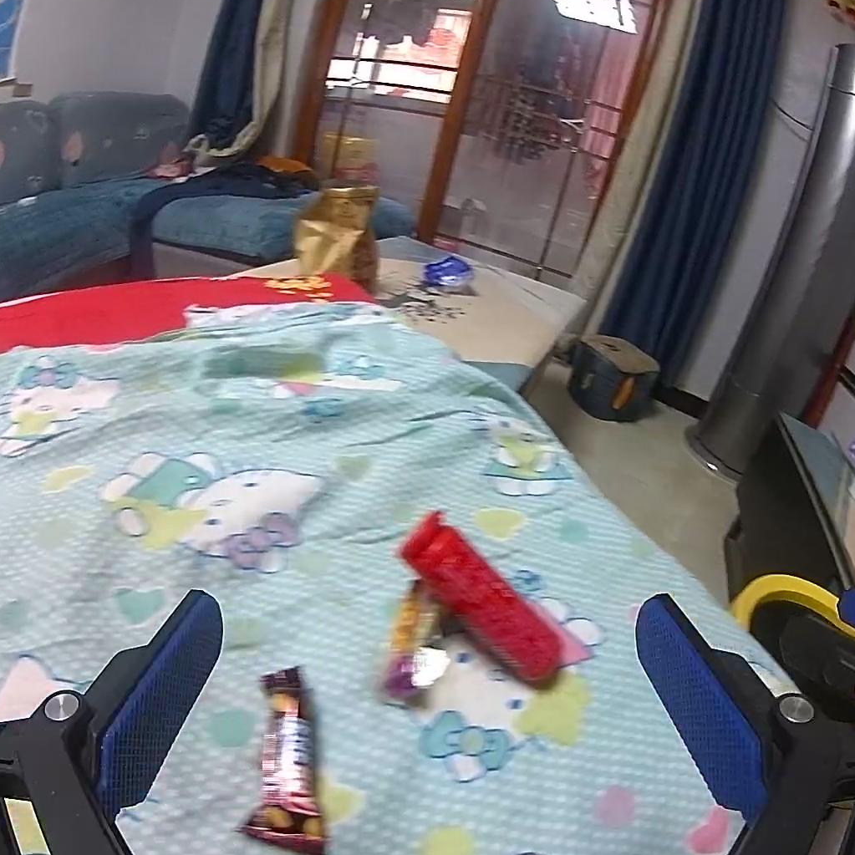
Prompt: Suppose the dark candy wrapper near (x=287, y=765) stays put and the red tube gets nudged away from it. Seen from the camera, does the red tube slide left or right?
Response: right

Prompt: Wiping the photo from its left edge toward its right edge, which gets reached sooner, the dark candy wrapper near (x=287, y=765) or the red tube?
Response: the dark candy wrapper

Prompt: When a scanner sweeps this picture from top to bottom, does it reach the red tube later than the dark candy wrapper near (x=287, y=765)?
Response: no

